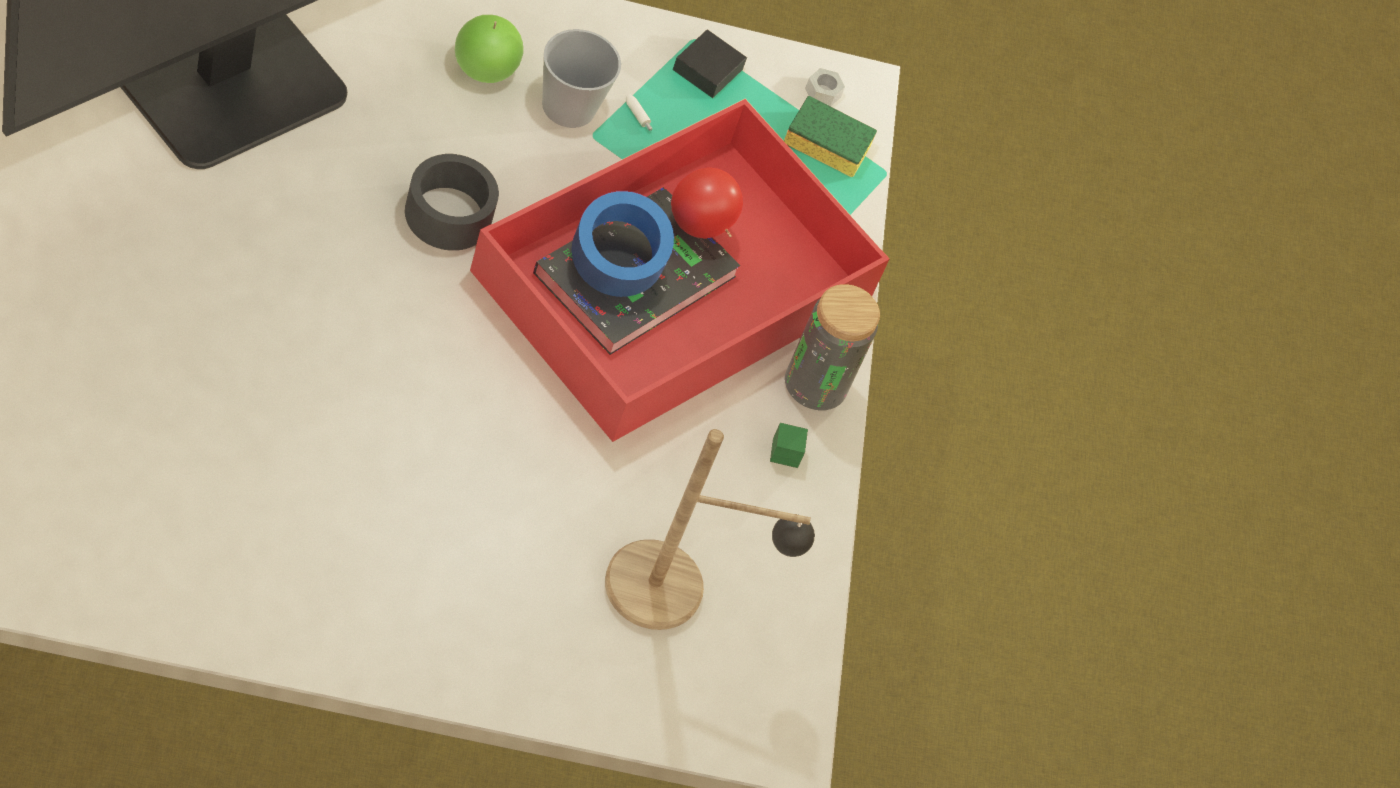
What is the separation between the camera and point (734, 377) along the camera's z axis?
3.143m

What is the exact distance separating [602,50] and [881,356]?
1031 mm

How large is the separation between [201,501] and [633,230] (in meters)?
0.594

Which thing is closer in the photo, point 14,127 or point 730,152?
point 14,127

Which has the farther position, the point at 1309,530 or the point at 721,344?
the point at 1309,530

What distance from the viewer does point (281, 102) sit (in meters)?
3.203

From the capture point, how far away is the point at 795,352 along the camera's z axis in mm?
3111

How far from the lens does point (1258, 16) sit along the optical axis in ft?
15.544

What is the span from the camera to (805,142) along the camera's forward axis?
3328 mm

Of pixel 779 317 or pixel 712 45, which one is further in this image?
pixel 712 45

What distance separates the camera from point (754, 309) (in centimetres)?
319.7

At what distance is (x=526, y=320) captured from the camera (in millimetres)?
3091

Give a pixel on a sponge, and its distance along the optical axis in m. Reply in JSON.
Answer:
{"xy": [830, 136], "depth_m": 3.328}

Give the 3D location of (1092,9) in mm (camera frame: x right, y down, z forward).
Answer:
(639, -626, 4661)

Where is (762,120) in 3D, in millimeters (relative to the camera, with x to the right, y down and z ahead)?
(71, -311, 3259)

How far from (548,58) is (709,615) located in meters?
0.701

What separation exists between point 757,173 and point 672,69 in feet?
0.567

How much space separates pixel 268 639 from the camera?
2837mm
